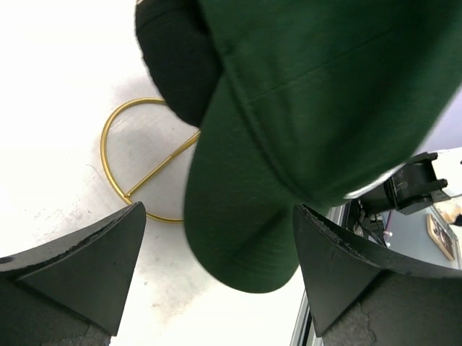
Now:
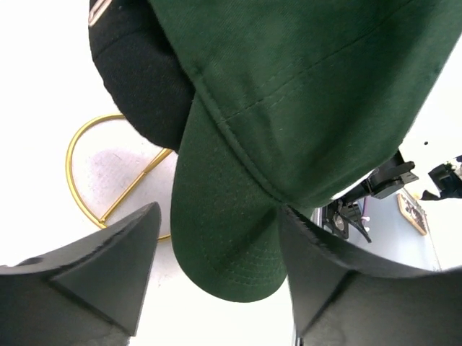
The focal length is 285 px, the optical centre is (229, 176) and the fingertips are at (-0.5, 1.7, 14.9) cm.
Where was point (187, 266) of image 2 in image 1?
[198, 250]
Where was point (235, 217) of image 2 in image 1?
[247, 200]
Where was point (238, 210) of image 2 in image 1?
[251, 194]
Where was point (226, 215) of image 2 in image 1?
[238, 197]
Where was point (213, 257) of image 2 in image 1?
[223, 244]
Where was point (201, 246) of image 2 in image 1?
[214, 225]
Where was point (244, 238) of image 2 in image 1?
[254, 225]
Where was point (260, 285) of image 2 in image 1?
[268, 277]
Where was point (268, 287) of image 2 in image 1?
[276, 280]
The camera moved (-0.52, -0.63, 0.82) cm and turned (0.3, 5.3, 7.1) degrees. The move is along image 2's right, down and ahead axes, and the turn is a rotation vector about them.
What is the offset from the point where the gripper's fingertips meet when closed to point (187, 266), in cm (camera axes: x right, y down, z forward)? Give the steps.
Match in image 1: (198, 250)
Lens distortion: small
Corrected for the turn = (198, 250) rotated by (-0.3, -5.3, -7.1) degrees = (181, 258)
Disparity in y = 258 - 266 = -8 px, too small to triangulate
Depth: about 14.6 cm
Right of the camera = (x - centre x) * depth / focal length = (187 - 229) * 14.6 / 285 = -2.2 cm
Down from the camera = (y - centre y) * depth / focal length = (266 - 176) * 14.6 / 285 = 4.6 cm
From the fingertips = (right, down, depth) - fingertips = (-2.2, 4.6, 14.6) - (-0.5, 1.7, 14.9) = (-1.7, 2.9, -0.3) cm
If I closed now, would that point be between the fingertips? maybe
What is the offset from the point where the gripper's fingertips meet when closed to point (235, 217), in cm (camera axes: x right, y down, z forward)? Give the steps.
Match in image 1: (247, 200)
Lens distortion: small
Corrected for the turn = (247, 200) rotated by (-0.3, -5.3, -7.1) degrees = (224, 201)
Disparity in y = 201 - 217 = -16 px
Pixels from centre = 201 - 176 = 25 px
Depth = (focal length * move down - pixels from centre * move ahead) / disparity = (285 * (-0.63) - 25 * 0.82) / (-16) = (-179.55 - 20.5) / (-16) = -200.05 / (-16) = 12.5 cm
Right of the camera = (x - centre x) * depth / focal length = (235 - 229) * 12.5 / 285 = 0.3 cm
Down from the camera = (y - centre y) * depth / focal length = (217 - 176) * 12.5 / 285 = 1.8 cm
From the fingertips = (right, down, depth) - fingertips = (0.3, 1.8, 12.5) - (-0.5, 1.7, 14.9) = (0.8, 0.1, -2.4) cm
If I closed now, would that point be between the fingertips? no
